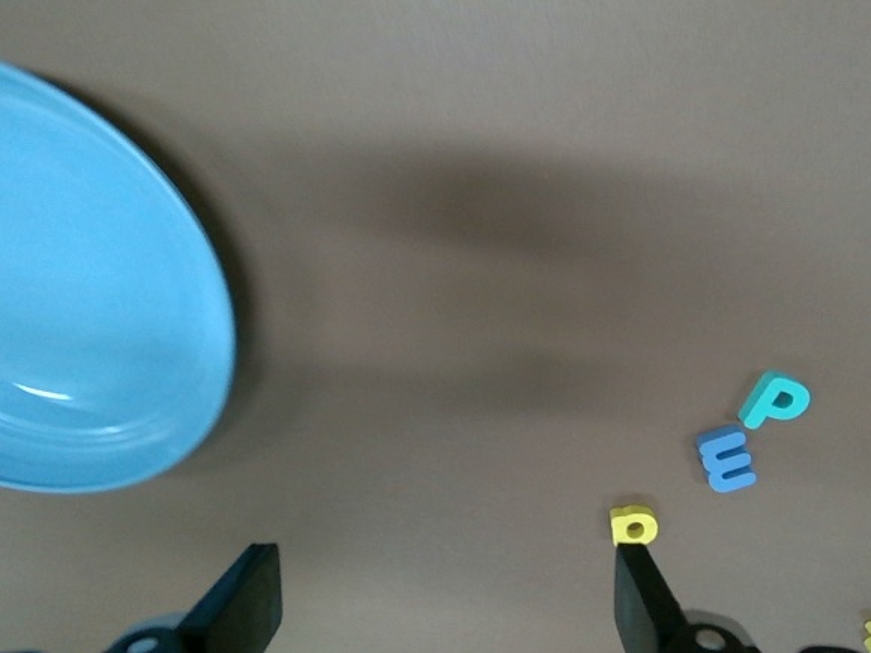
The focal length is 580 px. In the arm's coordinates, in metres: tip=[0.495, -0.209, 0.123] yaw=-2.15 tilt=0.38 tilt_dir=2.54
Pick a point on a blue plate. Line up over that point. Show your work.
Blue plate: at (90, 300)
Going straight down, the gripper lands at: (464, 343)
Offset right in the image: about -0.171 m
Offset up in the image: about 0.027 m
Image right, in the arm's axes = (cos(yaw), sin(yaw)) = (cos(-2.15), sin(-2.15)) = (-0.547, -0.837)
Image up, in the arm's axes = (-sin(yaw), cos(yaw)) = (0.837, -0.547)
Move = offset right * image right + offset up * image up = -0.171 * (-0.547, -0.837) + 0.027 * (0.837, -0.547) = (0.116, 0.128) m
New position = tip + move = (0.495, -0.209) + (0.116, 0.128) = (0.611, -0.081) m
Length of the move = sqrt(0.116^2 + 0.128^2) = 0.173 m
Already lined up (within 0.02 m)? 0.173 >= 0.02, so no
